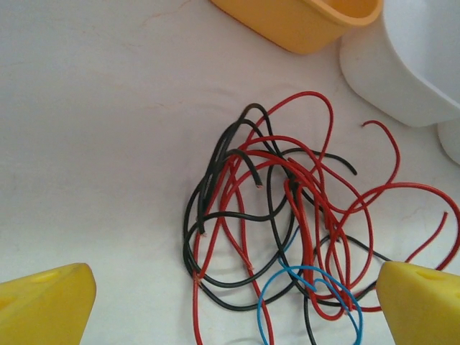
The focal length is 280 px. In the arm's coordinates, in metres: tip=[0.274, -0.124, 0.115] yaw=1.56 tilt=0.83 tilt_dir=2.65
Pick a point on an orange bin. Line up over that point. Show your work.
Orange bin: pixel (300, 25)
Where the gripper would land: (164, 263)
Offset right in the image ≈ 0.087 m
Offset up in the image ≈ 0.180 m
Image right, in the arm's axes = (cos(yaw), sin(yaw)) = (cos(1.56), sin(1.56)) = (0.011, 1.000)
Image up, in the arm's axes = (-sin(yaw), cos(yaw)) = (-1.000, 0.011)
Move = offset right × image right + offset up × image up = 0.087 × (0.011, 1.000) + 0.180 × (-1.000, 0.011) = (-0.179, 0.089) m
New position = tip + move = (0.274, -0.124) + (-0.179, 0.089) = (0.095, -0.035) m
Distance to move = √((-0.179)² + 0.089²) = 0.200 m
Lined up already (within 0.02 m)? 0.200 ≥ 0.02, so no
